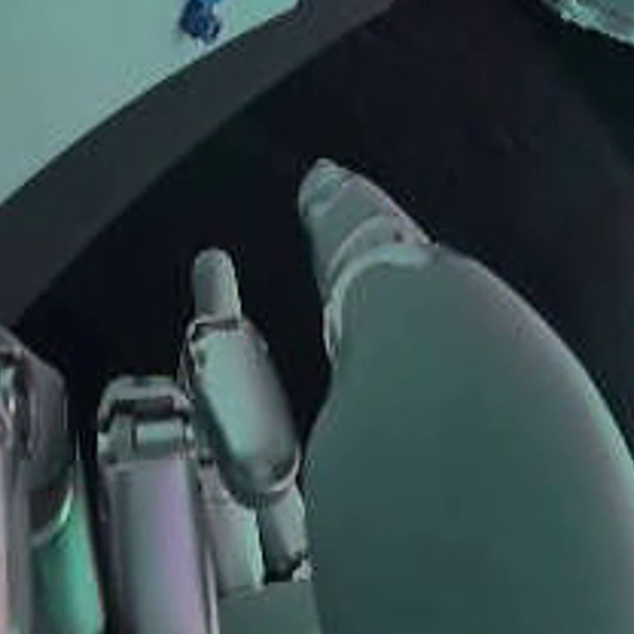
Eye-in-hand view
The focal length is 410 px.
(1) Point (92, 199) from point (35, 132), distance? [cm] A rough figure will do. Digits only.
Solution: 10
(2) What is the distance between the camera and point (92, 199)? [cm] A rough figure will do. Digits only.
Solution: 28
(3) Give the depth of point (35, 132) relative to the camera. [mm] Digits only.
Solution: 175
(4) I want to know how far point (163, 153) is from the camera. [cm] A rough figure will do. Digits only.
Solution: 34
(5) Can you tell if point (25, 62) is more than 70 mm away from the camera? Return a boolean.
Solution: True
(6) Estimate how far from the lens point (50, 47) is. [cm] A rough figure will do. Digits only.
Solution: 15
